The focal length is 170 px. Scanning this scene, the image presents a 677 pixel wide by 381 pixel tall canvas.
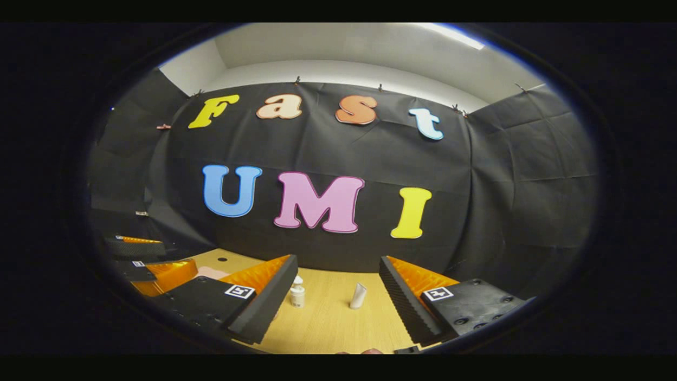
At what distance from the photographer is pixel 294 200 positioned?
2.278ft

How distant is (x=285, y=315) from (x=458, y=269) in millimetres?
979

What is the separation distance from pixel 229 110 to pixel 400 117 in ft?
3.183

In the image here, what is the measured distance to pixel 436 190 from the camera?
28.70 inches

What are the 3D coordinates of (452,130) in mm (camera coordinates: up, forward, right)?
(443, 742, 701)

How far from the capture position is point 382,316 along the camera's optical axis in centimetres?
39.1

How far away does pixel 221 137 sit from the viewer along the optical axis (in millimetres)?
680

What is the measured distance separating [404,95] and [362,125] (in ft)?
1.340

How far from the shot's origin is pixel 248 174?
0.687m

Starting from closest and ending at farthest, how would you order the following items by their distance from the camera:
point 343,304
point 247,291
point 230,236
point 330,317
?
point 247,291 < point 330,317 < point 343,304 < point 230,236

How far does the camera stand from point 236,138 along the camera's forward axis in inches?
26.88

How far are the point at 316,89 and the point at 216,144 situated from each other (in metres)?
0.652

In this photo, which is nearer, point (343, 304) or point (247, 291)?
point (247, 291)

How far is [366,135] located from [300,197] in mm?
437

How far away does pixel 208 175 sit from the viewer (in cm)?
65.6

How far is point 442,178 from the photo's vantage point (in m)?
0.731

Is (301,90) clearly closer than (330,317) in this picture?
No

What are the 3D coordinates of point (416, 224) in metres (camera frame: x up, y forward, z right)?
(-0.184, 0.725, 0.382)

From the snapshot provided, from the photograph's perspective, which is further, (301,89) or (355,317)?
(301,89)

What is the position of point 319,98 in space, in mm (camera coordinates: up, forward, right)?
(545, 714, -97)

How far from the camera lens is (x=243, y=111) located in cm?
68.9

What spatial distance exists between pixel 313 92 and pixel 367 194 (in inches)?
27.00

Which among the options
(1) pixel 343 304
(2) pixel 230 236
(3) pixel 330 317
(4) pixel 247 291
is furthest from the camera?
(2) pixel 230 236
